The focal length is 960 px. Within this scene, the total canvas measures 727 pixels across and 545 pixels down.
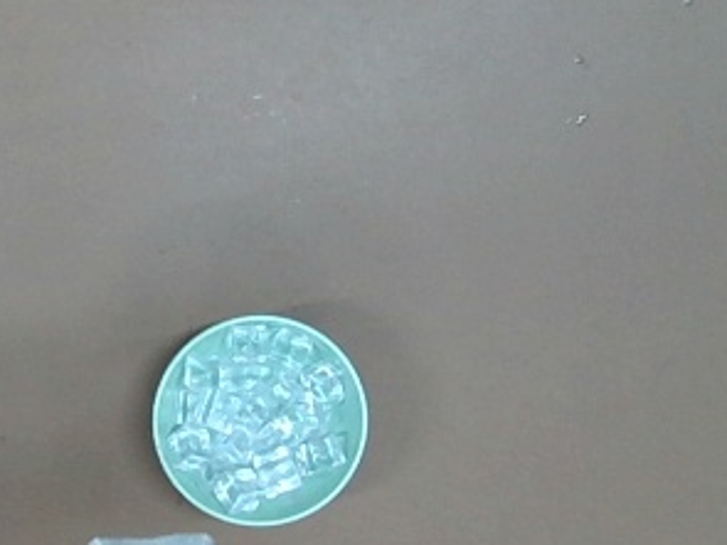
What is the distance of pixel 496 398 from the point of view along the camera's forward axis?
2.191 ft

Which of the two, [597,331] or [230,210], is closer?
[230,210]

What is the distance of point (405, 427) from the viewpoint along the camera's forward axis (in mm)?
660

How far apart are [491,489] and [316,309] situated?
173 mm

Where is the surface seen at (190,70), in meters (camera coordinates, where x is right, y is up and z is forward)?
(-0.113, 0.132, 0.614)

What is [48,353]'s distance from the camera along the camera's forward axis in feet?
2.021

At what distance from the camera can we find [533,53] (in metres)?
0.649

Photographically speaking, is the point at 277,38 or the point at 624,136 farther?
the point at 624,136

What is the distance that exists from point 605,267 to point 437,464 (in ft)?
0.570

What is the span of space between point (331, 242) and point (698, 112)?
258 mm

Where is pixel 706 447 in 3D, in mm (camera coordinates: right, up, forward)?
(229, -119, 695)

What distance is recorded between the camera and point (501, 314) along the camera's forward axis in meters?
0.663

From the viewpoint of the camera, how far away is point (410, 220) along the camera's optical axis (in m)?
0.647

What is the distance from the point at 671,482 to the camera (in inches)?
27.29

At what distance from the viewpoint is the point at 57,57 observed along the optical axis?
1.966 ft

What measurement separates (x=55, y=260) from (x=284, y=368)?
16.8 centimetres

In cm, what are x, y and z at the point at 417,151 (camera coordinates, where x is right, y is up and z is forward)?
(3.4, 8.0, 64.3)

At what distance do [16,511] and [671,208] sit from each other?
48.6cm

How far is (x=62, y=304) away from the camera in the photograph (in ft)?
2.016

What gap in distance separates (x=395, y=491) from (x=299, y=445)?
0.296 ft

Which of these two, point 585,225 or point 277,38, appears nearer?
point 277,38
